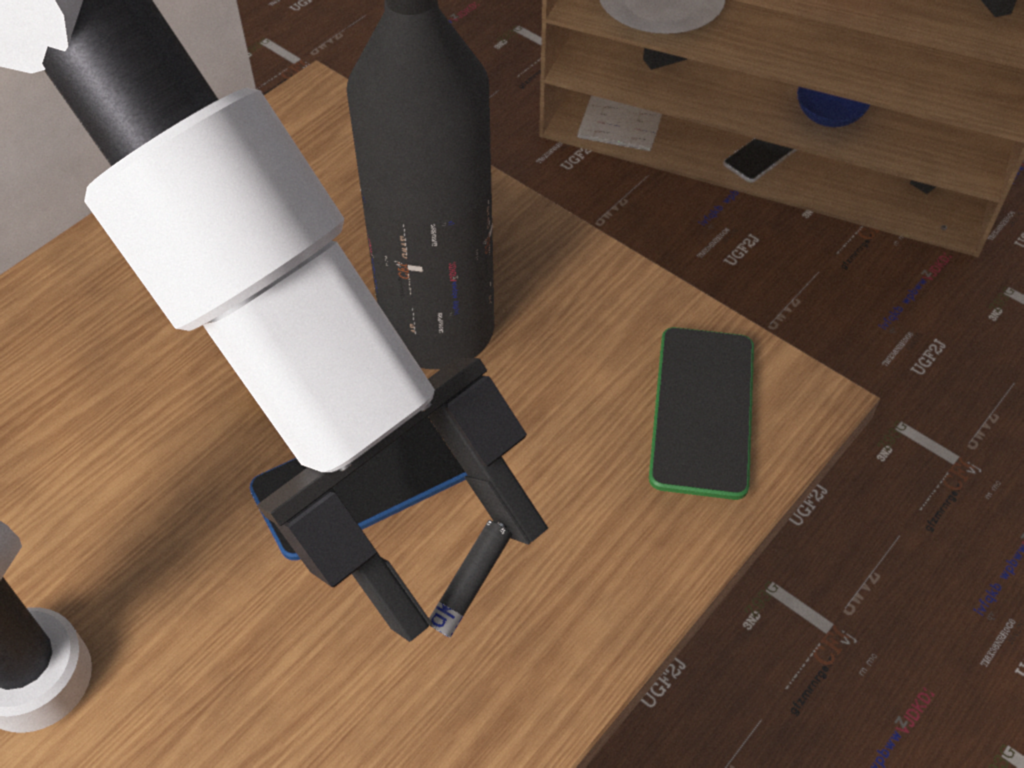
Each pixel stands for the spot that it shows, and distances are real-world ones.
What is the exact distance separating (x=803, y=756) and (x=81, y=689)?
110.8 cm

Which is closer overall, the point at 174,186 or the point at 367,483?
the point at 174,186

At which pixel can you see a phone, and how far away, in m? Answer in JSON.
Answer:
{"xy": [703, 414], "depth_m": 0.860}

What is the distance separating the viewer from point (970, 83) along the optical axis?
1968 millimetres

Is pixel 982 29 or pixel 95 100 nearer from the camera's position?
pixel 95 100

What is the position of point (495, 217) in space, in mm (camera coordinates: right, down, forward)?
(-14, -138, 988)

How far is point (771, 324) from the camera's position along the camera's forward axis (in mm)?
2014

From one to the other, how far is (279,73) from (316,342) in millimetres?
2146

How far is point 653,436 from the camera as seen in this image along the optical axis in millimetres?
850

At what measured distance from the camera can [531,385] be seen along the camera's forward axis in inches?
34.88

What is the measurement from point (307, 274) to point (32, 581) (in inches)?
19.96

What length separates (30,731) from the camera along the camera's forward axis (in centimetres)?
72.6

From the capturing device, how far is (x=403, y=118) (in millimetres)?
704

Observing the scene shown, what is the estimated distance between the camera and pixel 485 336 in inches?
35.30

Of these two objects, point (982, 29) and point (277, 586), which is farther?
point (982, 29)

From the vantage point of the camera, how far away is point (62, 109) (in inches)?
42.09

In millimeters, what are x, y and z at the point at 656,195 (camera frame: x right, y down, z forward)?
(266, -348, 2196)

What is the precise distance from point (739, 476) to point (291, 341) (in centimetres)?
50.8
